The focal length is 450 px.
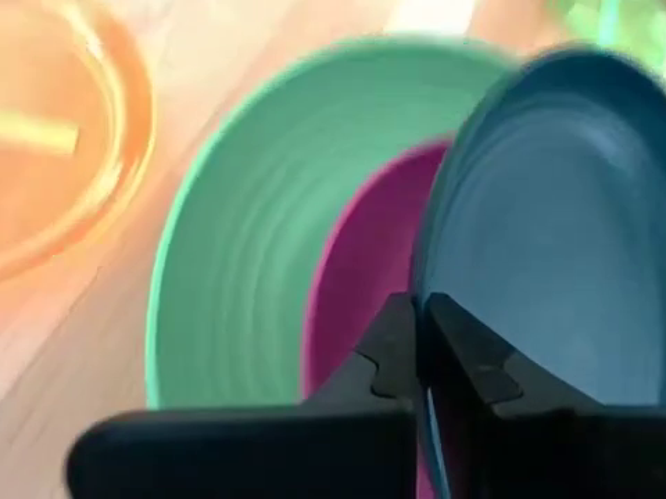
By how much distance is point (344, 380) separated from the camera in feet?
0.219

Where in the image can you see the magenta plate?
[362,277]

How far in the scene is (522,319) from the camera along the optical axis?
13.2 cm

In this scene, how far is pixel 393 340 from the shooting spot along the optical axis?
0.080 m

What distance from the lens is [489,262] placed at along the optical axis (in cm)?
13.0

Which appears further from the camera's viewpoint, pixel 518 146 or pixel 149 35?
pixel 149 35

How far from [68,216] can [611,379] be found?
0.204 m

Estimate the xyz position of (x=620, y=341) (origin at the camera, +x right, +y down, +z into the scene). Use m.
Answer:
(0.101, 0.032, 0.149)

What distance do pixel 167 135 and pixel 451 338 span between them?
16.5cm

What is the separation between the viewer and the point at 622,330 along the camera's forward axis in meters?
0.150

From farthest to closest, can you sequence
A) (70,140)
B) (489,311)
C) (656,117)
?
(70,140), (656,117), (489,311)

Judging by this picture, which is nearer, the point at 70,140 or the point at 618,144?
the point at 618,144

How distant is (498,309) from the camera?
0.422 feet

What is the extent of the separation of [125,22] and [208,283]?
0.454 feet

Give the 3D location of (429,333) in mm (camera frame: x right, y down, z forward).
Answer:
(20, 17, 90)

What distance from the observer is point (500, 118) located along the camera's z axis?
0.134 metres

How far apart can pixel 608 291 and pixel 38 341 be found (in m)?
0.198

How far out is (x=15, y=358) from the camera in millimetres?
160
